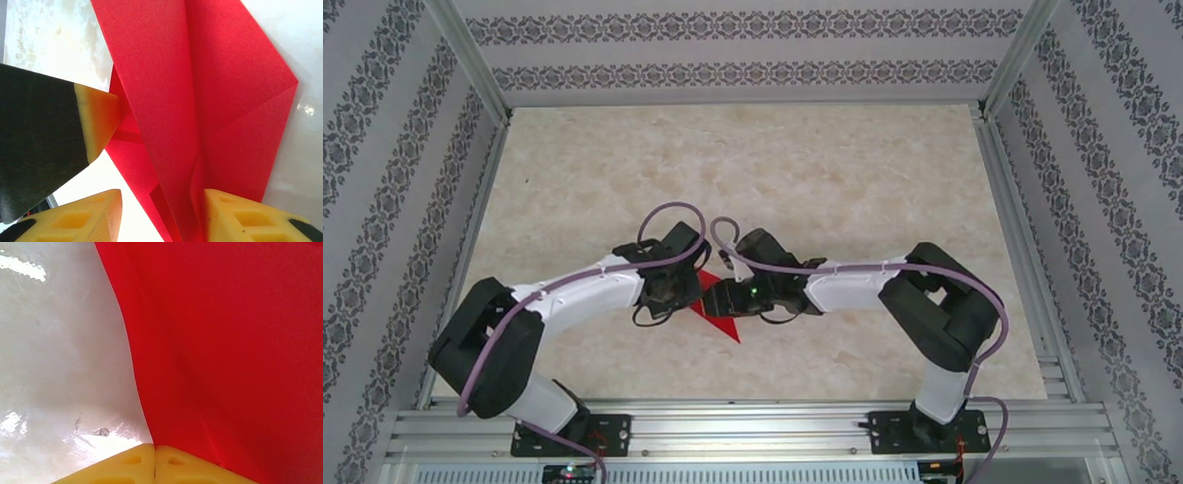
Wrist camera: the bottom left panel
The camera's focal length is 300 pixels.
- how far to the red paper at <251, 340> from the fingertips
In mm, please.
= 46
